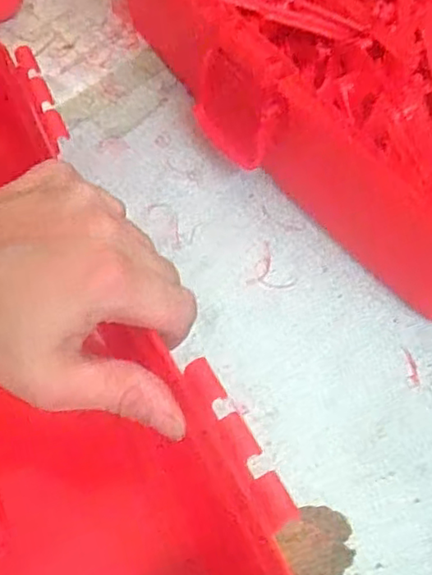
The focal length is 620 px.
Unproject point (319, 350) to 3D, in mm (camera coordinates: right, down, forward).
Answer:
(56, 35, 338)

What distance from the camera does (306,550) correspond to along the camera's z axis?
28.1 cm

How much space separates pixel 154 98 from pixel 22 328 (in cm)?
25.6

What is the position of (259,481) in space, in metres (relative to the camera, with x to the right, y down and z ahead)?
(0.015, 0.069, 0.216)

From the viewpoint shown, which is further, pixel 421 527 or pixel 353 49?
pixel 353 49

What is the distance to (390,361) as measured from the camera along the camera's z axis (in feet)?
1.10

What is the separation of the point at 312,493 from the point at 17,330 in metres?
0.16

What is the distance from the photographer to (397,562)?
0.917 feet

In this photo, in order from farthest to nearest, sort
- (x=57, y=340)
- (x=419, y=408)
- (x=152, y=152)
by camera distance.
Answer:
1. (x=152, y=152)
2. (x=419, y=408)
3. (x=57, y=340)

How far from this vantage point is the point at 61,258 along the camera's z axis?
0.23m

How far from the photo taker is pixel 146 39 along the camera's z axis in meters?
0.46

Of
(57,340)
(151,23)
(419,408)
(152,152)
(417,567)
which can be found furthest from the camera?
(151,23)

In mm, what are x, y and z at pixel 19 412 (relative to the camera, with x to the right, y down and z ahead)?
(-109, 70, 339)

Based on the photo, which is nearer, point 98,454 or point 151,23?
point 98,454

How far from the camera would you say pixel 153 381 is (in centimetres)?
24.7

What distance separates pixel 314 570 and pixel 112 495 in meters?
0.12

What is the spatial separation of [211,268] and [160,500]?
0.14 meters

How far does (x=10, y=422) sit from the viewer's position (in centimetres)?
33.7

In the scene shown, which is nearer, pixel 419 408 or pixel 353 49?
pixel 419 408

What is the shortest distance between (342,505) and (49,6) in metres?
0.41

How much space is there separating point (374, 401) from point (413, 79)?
17.7cm

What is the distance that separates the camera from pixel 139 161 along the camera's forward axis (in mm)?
405

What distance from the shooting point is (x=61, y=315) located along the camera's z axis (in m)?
0.23
